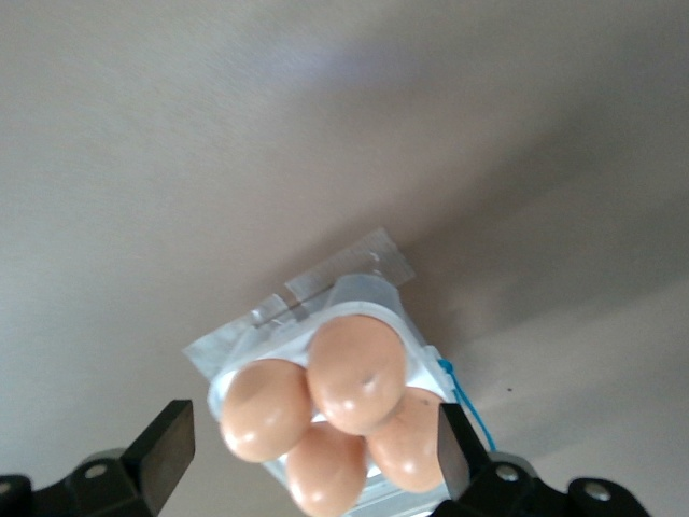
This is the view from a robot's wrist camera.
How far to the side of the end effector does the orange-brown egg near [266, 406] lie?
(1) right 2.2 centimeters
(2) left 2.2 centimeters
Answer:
(2) left 2.2 centimeters
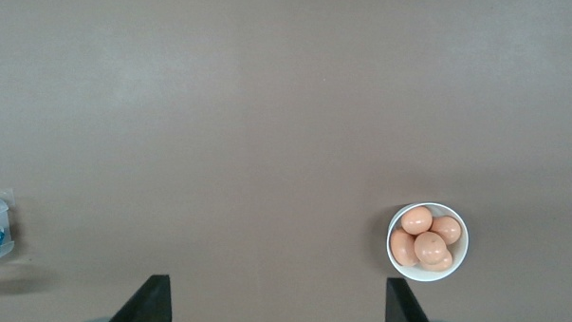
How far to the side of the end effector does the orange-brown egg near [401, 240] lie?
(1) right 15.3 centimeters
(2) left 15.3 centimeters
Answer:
(1) right 15.3 centimeters
